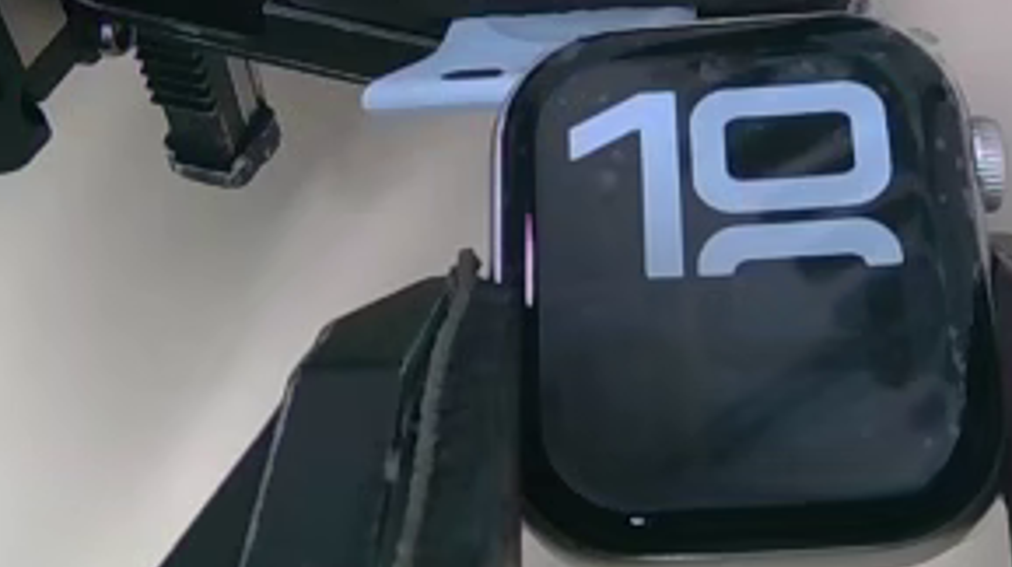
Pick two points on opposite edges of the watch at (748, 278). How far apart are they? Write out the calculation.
Actual span: about 3.9 cm
Edges: (731, 26), (767, 557)
Span in the image = sqrt((767 - 731)^2 + (557 - 26)^2) = 532 px
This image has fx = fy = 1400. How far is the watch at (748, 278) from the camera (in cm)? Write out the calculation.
Depth = focal length * actual span / span in the image = 1400 * 3.9 / 532 = 10.3 cm
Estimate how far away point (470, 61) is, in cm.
12.1
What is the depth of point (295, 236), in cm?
19.0
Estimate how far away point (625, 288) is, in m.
0.099
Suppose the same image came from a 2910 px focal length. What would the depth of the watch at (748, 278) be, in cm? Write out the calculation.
Depth = focal length * actual span / span in the image = 2910 * 3.9 / 532 = 21.3 cm
